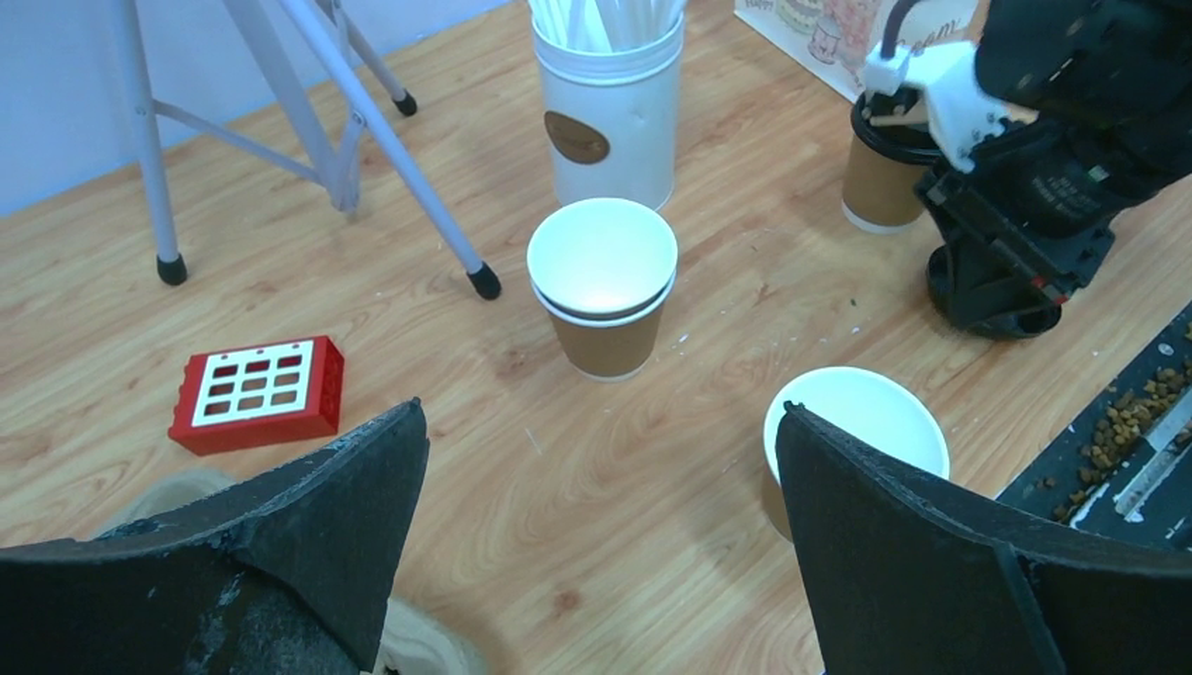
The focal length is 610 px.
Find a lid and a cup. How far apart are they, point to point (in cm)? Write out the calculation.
Lid: pixel (602, 253), depth: about 35.8 cm
Cup: pixel (610, 92), depth: about 40.9 cm
Offset in the image plane: about 11.7 cm
Depth offset = 40.9 - 35.8 = 5.1 cm
Straight-line distance = sqrt(offset in the image plane^2 + depth offset^2) = sqrt(11.7^2 + 5.1^2) = 12.8 cm
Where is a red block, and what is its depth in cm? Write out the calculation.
Location: (259, 393)
Edge pixels: (248, 348), (263, 444)
Size in pixels = sqrt((263 - 248)^2 + (444 - 348)^2) = 97 px
Physical size: about 6.8 cm
Distance = focal length * physical size / size in pixels = 610 * 6.8 / 97 = 42.8 cm
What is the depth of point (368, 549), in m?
0.110
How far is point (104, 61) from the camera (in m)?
0.532
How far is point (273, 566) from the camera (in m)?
0.078
